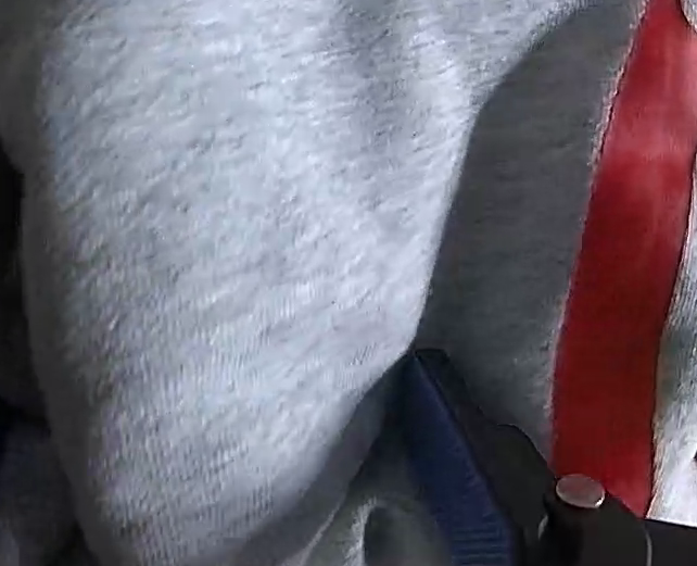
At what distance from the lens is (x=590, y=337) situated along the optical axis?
108 millimetres

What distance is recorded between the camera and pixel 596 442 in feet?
0.362

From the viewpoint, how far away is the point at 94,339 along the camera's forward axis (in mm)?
77

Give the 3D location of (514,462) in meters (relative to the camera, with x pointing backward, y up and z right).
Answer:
(-0.091, -0.025, 0.024)

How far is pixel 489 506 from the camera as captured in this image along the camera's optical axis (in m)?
0.084

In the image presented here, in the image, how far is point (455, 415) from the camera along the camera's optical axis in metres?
0.101

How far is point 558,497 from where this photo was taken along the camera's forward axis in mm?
83

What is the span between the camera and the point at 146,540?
0.085 m

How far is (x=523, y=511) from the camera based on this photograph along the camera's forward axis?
0.268ft

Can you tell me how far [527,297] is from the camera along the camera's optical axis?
0.355ft
